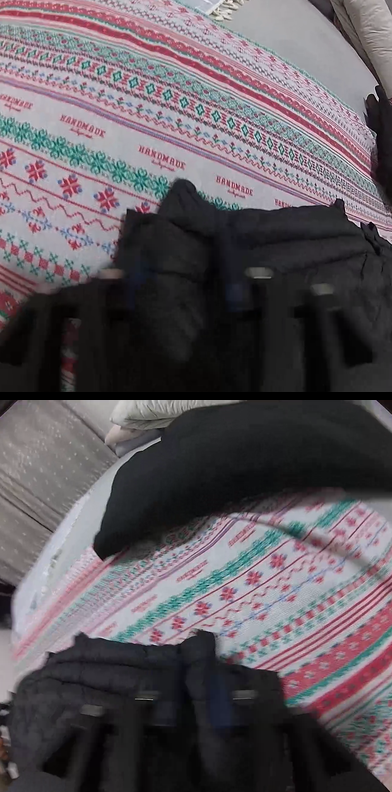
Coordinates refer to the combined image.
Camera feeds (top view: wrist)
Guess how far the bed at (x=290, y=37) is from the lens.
The depth is 37.2 cm.
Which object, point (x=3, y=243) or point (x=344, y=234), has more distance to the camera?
Probably point (x=344, y=234).
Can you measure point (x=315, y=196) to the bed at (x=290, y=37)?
Around 39.9 cm, point to point.
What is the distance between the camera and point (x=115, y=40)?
17.5 cm or so.
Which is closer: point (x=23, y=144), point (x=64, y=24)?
Should be point (x=23, y=144).
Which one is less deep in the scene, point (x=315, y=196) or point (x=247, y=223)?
Point (x=247, y=223), I think.
